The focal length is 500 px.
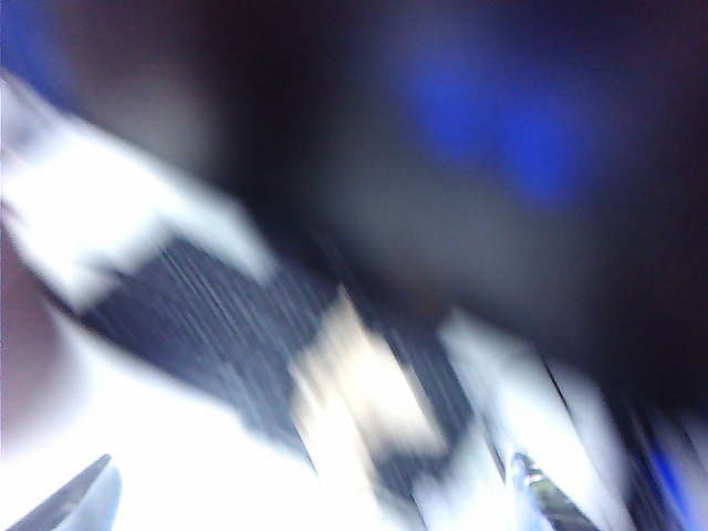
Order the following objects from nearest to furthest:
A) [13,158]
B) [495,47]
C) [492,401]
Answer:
[495,47] → [492,401] → [13,158]

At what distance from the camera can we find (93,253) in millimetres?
537

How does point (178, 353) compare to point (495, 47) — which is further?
point (178, 353)

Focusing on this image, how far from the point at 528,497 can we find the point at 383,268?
30.7cm

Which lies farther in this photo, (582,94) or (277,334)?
(277,334)

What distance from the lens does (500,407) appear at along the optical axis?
0.512m

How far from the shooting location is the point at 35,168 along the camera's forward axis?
0.595 meters

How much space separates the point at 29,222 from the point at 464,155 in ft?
1.656

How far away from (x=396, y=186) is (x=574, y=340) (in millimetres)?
160

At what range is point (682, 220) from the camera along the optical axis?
243 millimetres

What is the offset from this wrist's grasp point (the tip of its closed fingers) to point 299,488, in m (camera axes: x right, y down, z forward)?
(-0.044, 0.159, 0.345)

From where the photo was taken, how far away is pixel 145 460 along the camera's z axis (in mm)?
435

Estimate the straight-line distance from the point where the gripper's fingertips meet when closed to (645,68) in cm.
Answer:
20.1

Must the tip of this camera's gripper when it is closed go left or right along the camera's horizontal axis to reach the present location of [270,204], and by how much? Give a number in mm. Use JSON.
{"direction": "left", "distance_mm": 63}

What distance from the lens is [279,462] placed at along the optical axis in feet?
1.469

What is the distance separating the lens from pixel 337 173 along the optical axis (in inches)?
13.21

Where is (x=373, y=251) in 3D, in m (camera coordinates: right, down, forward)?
(0.010, -0.009, 0.378)

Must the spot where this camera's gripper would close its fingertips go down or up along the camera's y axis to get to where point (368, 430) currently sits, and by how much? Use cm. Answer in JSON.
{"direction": "down", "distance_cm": 10.9}

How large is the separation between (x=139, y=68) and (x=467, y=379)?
1.288ft

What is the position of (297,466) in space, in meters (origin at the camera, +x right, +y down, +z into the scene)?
(-0.056, 0.179, 0.446)

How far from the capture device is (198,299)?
0.508m

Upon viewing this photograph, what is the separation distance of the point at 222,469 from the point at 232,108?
0.302 metres

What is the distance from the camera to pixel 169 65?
0.345 meters

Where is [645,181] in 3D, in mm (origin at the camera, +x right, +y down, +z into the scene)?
(133, -38, 237)

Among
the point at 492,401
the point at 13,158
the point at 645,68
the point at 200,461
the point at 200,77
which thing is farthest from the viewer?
the point at 13,158

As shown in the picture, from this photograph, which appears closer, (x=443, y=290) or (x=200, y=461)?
(x=443, y=290)

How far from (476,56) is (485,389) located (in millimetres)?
353
